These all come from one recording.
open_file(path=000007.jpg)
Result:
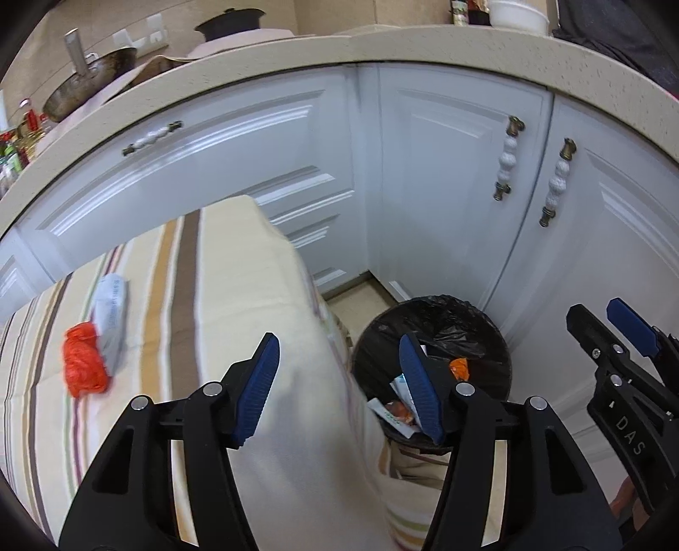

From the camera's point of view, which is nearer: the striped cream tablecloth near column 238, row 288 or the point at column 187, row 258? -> The striped cream tablecloth near column 238, row 288.
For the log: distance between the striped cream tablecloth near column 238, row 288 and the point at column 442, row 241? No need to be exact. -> 400 mm.
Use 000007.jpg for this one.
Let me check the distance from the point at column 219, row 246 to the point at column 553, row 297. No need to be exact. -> 445 mm.
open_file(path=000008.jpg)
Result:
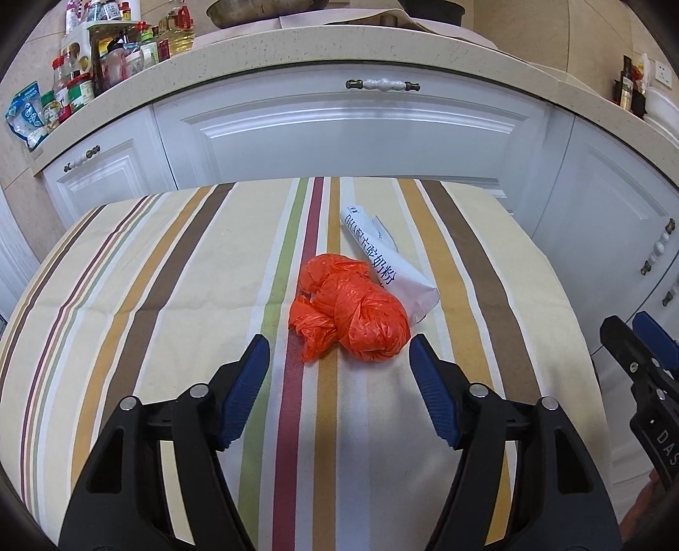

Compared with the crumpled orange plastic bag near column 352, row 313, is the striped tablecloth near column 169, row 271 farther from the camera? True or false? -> True.
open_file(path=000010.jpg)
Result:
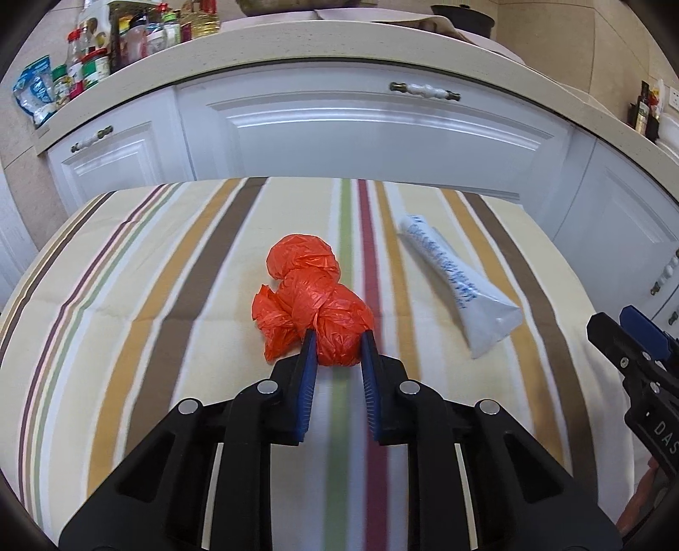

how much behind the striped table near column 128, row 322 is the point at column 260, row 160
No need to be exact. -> 238 mm.
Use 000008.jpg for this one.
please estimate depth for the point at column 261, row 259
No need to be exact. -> 224 mm.
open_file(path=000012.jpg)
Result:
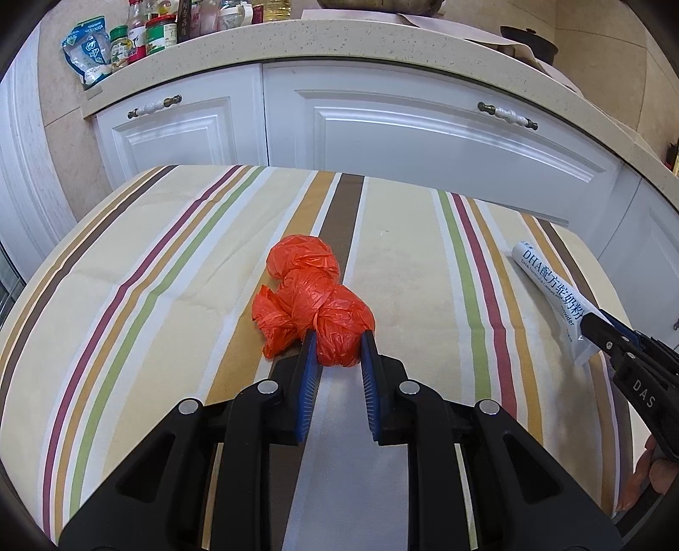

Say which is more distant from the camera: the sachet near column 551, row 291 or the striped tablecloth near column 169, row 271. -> The striped tablecloth.
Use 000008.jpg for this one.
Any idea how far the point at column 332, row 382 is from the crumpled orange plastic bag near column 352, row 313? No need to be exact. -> 47 mm.
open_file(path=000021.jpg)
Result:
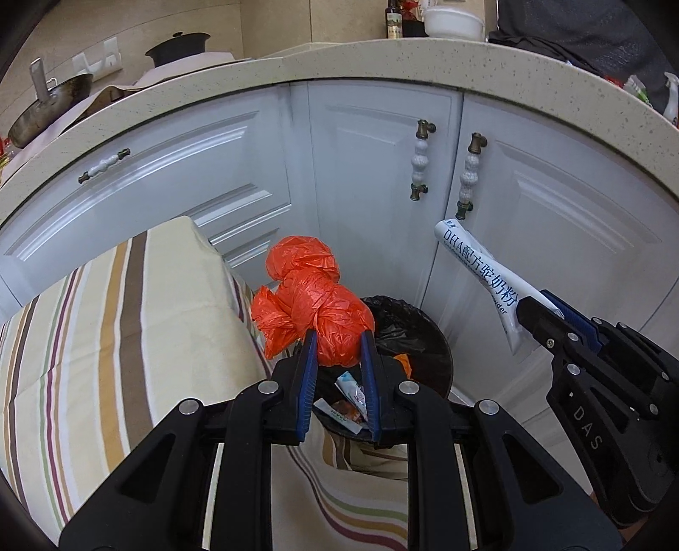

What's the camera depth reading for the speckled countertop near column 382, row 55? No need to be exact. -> 254 mm.
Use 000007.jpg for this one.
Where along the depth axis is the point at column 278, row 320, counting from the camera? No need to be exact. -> 184 mm.
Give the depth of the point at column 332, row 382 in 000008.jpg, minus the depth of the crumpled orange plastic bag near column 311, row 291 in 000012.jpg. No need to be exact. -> 25 mm.
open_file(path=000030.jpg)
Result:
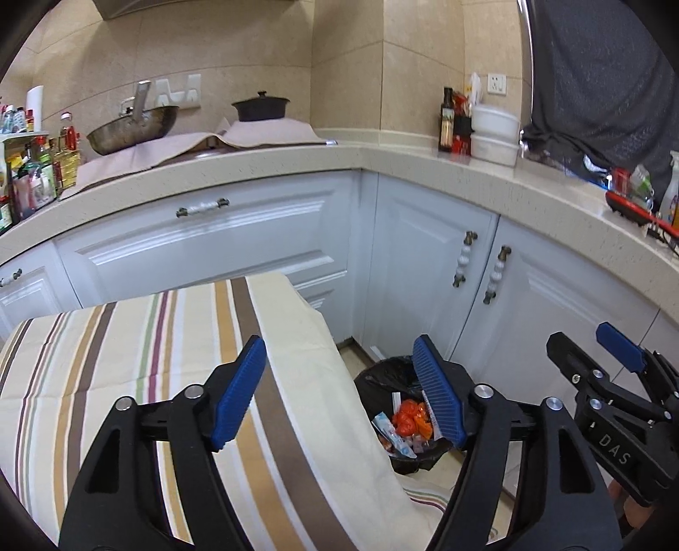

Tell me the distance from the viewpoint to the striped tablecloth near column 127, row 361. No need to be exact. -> 269 mm.
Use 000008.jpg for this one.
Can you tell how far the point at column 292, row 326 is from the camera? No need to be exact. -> 156 mm.
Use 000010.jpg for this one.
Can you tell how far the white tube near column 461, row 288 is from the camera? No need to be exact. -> 158 mm.
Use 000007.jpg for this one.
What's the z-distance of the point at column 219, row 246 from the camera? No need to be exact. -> 255 mm.
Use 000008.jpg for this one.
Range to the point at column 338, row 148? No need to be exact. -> 415 mm.
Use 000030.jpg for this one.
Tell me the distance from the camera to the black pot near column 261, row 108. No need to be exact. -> 657 mm.
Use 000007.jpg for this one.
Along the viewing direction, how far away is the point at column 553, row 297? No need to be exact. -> 289 mm.
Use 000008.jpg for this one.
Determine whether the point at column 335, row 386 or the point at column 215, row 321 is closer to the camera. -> The point at column 335, row 386.
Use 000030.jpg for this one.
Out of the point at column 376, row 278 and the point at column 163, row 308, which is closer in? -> The point at column 163, row 308.
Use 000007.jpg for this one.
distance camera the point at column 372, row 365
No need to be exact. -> 419 mm.
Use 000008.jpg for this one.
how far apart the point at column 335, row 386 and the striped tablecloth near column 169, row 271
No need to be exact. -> 191 mm.
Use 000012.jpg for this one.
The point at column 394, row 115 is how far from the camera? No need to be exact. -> 343 mm.
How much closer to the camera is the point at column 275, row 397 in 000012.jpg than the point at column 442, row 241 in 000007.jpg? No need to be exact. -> 409 mm.
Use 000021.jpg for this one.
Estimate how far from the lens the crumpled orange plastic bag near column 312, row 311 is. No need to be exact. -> 123 mm.
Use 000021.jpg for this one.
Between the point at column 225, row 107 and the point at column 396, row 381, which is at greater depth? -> The point at column 225, row 107.
